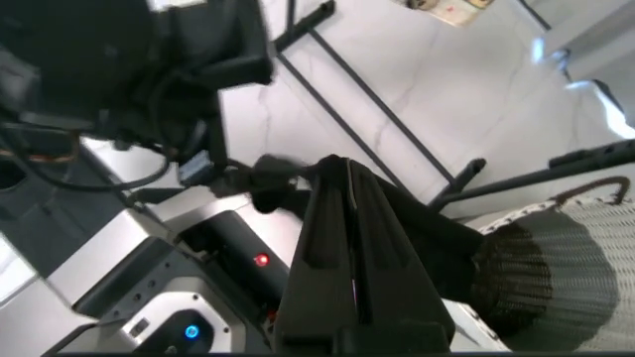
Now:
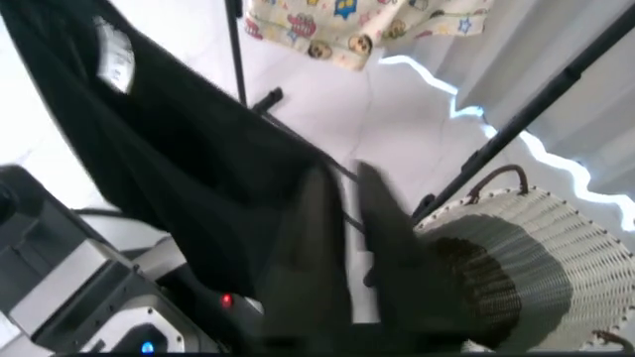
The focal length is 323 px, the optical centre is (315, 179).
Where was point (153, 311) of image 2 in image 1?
[198, 298]
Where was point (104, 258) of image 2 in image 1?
[145, 233]
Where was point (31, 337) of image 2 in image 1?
[71, 306]
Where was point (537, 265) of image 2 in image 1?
[586, 265]
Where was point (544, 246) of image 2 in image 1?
[604, 252]
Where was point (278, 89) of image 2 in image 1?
[331, 2]
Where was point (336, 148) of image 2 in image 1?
[387, 88]
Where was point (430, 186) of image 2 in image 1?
[481, 149]
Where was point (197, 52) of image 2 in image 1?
out of view
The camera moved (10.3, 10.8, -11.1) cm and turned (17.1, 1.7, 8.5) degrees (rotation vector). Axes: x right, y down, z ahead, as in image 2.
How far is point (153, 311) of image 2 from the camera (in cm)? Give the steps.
In image 1: (198, 298)
Lens distortion: small
With the camera's turn undone = (198, 298) rotated by (-17.1, -1.7, -8.5) degrees = (194, 449)
Shift in y = 449 − 311 = 138 px
Pixels from centre = 449 − 179 = 270 px
Depth = (focal length × move down − pixels from centre × move ahead) / shift = (323 × 10.8 − 270 × (-11.1)) / 138 = (3488.4 − (-2997)) / 138 = 6485.4 / 138 = 47.0 cm
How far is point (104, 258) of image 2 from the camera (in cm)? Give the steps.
In image 1: (145, 233)
Lens distortion: small
With the camera's turn undone = (145, 233) rotated by (-17.1, -1.7, -8.5) degrees = (131, 373)
Shift in y = 373 − 258 = 115 px
Pixels from centre = 373 − 179 = 194 px
Depth = (focal length × move down − pixels from centre × move ahead) / shift = (323 × 10.8 − 194 × (-11.1)) / 115 = (3488.4 − (-2153.4)) / 115 = 5641.8 / 115 = 49.1 cm
